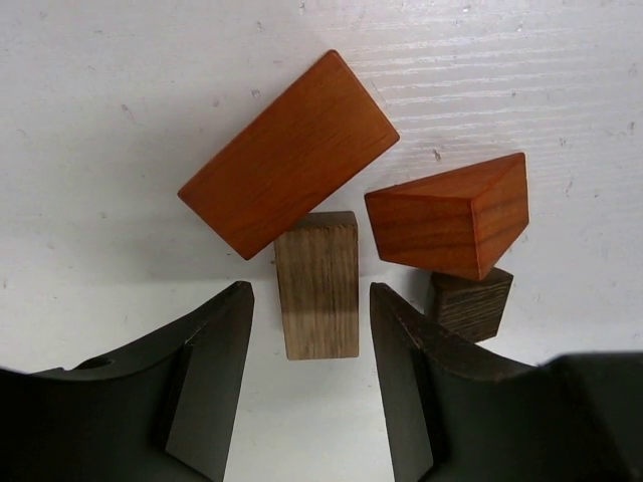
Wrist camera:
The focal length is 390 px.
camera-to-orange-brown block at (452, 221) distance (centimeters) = 12
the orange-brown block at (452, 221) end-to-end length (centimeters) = 6
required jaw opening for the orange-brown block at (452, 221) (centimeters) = 4
